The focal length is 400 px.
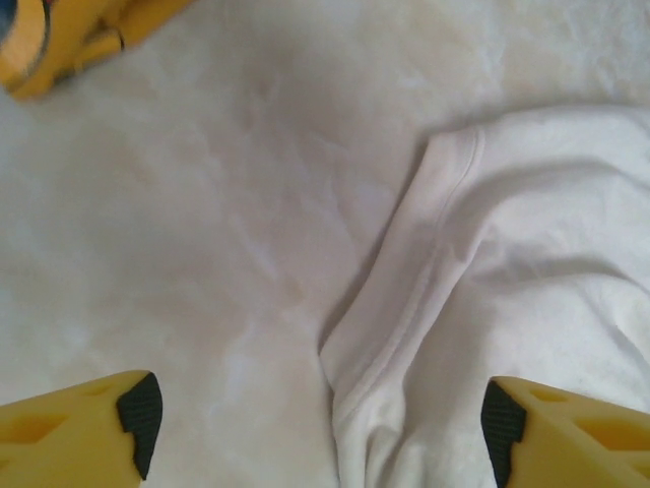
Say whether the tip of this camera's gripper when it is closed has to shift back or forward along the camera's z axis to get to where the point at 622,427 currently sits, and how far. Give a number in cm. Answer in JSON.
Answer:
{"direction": "back", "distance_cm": 2.3}

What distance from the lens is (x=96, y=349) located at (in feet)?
0.428

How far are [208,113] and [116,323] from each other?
84 mm

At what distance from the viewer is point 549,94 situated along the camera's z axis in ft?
0.838

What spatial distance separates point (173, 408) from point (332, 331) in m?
0.068

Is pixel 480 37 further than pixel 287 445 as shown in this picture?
Yes

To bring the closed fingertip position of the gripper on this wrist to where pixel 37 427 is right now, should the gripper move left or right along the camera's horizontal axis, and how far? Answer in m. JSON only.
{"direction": "left", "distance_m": 0.053}

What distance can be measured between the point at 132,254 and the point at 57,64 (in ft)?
0.204

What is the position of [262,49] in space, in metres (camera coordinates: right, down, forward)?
(-0.023, -0.083, 0.167)

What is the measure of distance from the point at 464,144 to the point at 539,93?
0.270 feet

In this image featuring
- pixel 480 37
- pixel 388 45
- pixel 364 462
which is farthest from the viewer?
pixel 480 37

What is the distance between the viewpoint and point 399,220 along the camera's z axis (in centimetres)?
19.1

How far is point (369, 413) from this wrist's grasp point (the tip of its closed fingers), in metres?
0.091

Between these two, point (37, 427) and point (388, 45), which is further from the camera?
point (388, 45)

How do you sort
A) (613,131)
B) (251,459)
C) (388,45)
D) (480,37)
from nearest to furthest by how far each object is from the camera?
(251,459) → (388,45) → (480,37) → (613,131)

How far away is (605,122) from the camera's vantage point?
282mm

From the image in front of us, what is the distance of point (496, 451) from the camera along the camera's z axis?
8.8 centimetres

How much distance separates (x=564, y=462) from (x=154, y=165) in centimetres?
14.3

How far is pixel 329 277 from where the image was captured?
6.76 inches

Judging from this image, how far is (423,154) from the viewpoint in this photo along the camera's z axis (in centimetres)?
20.2

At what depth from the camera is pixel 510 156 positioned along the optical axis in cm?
23.2

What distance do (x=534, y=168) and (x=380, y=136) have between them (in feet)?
0.373

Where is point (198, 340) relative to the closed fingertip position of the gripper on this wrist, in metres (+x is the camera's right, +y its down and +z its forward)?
(-0.044, -0.001, 0.051)

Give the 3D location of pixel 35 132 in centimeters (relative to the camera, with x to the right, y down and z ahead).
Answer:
(-9.2, -3.7, 12.8)

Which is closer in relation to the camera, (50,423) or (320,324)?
(50,423)

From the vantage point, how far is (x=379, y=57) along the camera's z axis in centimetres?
19.5

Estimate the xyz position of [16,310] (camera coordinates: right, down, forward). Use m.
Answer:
(-0.093, 0.019, 0.122)
